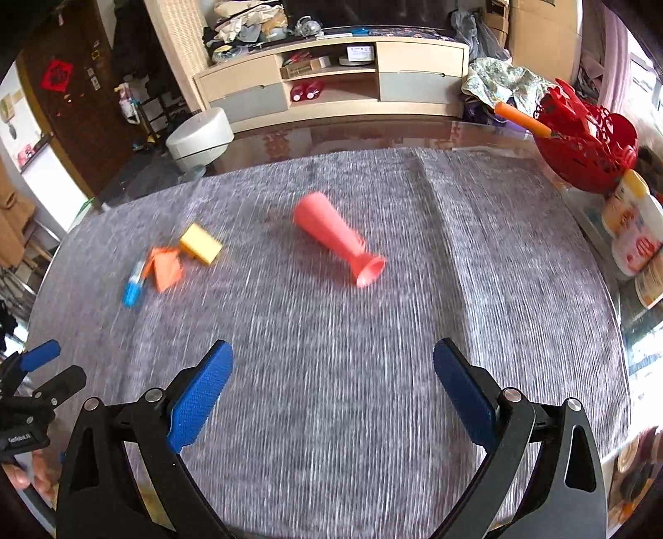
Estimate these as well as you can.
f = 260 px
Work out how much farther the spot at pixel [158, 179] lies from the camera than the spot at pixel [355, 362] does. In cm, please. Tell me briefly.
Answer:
The spot at pixel [158, 179] is farther by 21.8 cm.
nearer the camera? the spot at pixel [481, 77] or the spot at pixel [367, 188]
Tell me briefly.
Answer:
Should be the spot at pixel [367, 188].
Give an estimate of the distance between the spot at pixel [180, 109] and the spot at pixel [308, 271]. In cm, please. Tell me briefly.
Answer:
Roughly 205.9 cm.
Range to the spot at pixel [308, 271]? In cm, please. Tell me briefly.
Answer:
Roughly 21.9 cm.
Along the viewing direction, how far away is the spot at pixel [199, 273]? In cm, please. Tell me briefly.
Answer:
It's 23.5 cm away.
